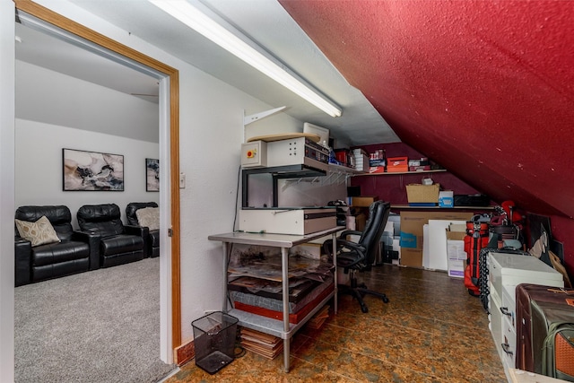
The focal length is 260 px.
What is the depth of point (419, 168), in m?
4.289
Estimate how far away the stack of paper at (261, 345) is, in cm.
189.7
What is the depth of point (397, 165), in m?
4.406
